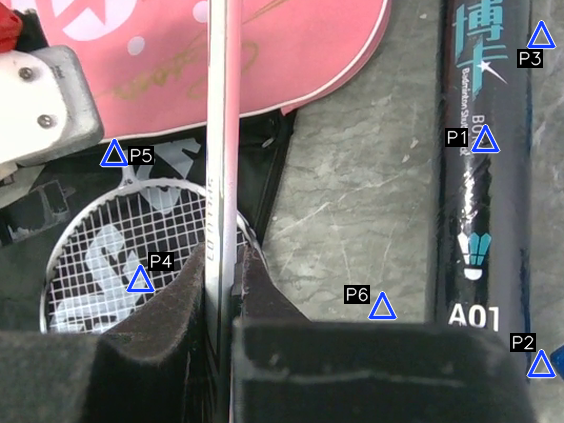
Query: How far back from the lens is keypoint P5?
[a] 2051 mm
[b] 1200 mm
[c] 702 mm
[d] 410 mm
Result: [d]
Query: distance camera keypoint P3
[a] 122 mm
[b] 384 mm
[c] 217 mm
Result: [b]
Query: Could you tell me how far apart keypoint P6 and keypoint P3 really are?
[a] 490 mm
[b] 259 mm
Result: [b]
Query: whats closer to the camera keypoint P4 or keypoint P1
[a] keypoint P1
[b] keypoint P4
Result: [a]
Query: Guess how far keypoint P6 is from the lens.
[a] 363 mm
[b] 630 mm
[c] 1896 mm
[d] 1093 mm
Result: [a]
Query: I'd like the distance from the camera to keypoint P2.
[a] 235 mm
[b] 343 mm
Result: [b]
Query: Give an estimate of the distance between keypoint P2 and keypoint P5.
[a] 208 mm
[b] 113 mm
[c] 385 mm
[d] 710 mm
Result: [c]
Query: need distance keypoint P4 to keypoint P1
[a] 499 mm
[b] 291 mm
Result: [b]
